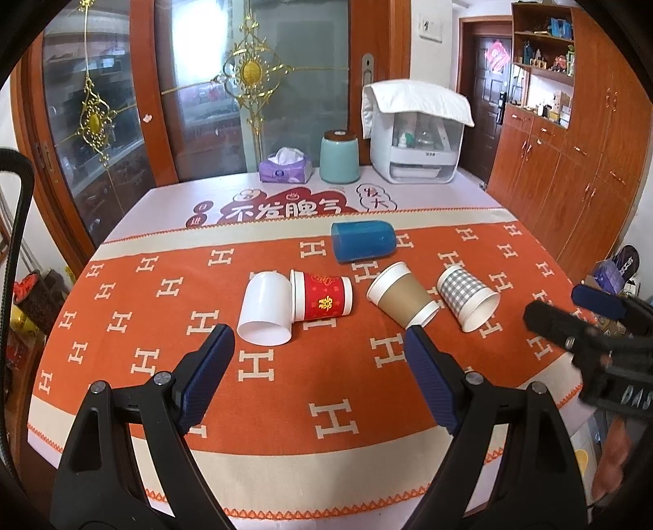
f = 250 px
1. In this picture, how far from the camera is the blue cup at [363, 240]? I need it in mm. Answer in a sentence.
Along the camera's viewing axis, the blue cup at [363, 240] is 407 mm out.
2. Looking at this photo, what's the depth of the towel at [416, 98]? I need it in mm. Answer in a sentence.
The distance from the camera to the towel at [416, 98] is 509 mm.
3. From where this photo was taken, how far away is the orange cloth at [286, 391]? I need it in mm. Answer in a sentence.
The estimated depth of the orange cloth at [286, 391] from the camera is 264 mm.
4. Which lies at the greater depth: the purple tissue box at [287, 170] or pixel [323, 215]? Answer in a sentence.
Of the two, the purple tissue box at [287, 170] and pixel [323, 215], the farther is the purple tissue box at [287, 170].
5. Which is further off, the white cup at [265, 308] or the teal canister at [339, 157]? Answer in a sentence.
Of the white cup at [265, 308] and the teal canister at [339, 157], the camera is farther from the teal canister.
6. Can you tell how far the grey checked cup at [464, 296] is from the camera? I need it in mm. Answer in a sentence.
The grey checked cup at [464, 296] has a depth from the camera of 300 mm.
